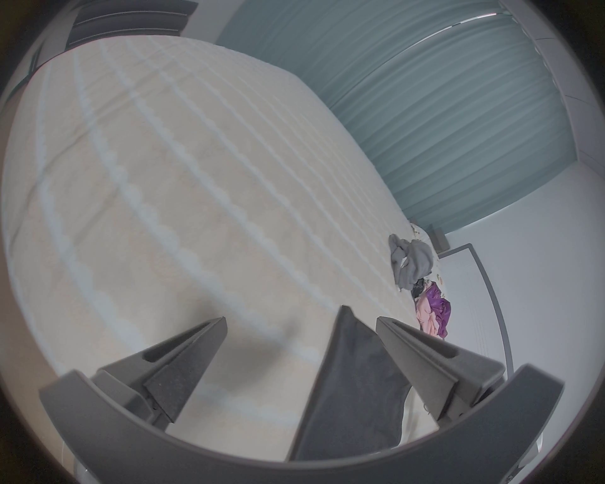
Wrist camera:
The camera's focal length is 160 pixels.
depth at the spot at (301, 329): 0.180 metres
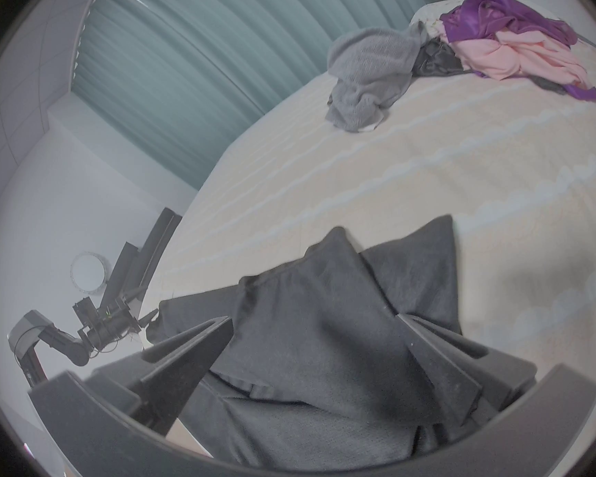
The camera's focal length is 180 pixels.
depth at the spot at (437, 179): 0.121 metres
